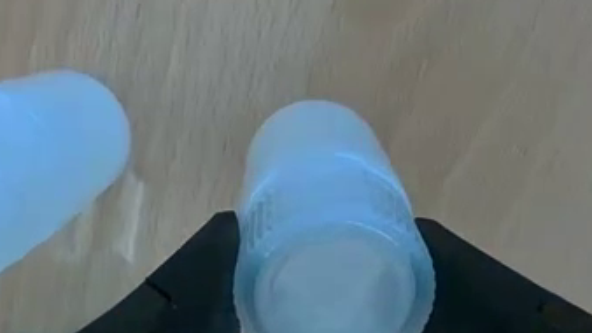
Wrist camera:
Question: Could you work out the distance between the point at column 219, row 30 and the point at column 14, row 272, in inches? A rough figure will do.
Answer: 3

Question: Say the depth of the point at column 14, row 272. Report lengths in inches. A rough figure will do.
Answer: 6

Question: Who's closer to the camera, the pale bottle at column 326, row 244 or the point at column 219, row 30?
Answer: pale bottle at column 326, row 244

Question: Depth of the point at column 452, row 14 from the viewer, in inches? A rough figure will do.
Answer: 5

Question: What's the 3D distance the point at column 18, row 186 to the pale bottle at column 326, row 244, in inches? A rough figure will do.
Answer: 2

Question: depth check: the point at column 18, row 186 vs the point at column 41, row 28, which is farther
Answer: point at column 41, row 28

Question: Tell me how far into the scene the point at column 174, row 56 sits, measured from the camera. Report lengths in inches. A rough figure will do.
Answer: 6

